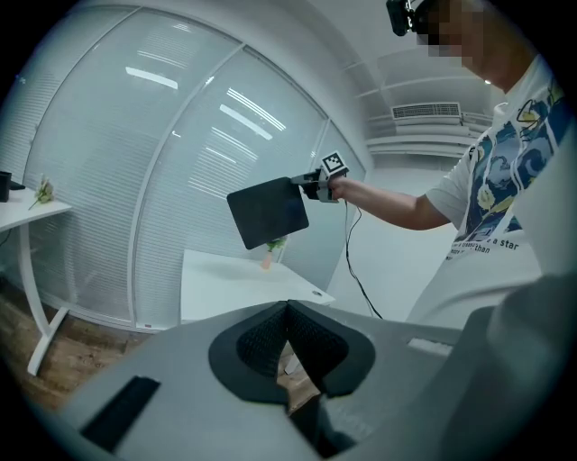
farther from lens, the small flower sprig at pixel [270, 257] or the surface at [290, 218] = the small flower sprig at pixel [270, 257]
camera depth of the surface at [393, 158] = 200.2 centimeters
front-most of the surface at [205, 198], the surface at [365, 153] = the surface at [205, 198]
